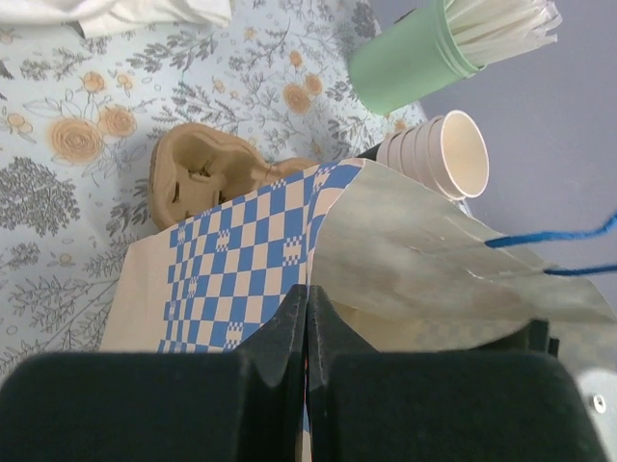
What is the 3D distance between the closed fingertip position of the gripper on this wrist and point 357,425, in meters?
0.117

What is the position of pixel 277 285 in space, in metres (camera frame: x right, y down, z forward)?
(-0.012, 0.022, 0.165)

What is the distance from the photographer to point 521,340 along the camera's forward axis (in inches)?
9.87

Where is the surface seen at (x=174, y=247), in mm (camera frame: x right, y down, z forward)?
(-81, 10, 253)

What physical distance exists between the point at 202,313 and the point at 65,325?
18.7 cm

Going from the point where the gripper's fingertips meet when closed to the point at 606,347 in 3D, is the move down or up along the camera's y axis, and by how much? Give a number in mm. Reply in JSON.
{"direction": "down", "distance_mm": 64}

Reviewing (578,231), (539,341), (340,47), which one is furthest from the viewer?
(578,231)

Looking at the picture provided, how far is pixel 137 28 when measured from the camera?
0.399 m

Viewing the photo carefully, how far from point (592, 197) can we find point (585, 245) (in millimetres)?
99

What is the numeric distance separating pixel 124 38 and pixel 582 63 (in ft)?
1.992

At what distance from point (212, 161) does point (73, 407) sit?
0.355 meters

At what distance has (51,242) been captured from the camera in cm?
32.9

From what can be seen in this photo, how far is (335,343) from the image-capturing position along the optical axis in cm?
8.9

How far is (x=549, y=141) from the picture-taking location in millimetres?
674

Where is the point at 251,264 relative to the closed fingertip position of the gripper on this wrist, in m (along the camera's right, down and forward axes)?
(-0.026, -0.006, 0.036)

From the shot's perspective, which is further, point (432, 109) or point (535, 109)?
point (432, 109)

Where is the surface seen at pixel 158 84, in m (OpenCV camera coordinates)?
(-0.146, -0.144, 0.407)

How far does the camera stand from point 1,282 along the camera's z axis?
304 millimetres

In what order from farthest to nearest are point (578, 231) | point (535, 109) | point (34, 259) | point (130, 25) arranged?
point (578, 231), point (535, 109), point (130, 25), point (34, 259)

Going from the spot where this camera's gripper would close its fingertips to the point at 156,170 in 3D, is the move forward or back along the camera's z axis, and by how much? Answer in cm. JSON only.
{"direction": "forward", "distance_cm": 18.6}

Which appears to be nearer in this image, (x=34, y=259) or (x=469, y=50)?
(x=34, y=259)

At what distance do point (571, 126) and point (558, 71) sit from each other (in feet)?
0.290

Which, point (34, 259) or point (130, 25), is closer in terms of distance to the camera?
point (34, 259)

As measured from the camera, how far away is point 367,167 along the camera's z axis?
0.638ft

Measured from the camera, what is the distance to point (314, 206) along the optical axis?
168 millimetres

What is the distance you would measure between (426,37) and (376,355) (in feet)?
1.790

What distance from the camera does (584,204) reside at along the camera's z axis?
0.691 m
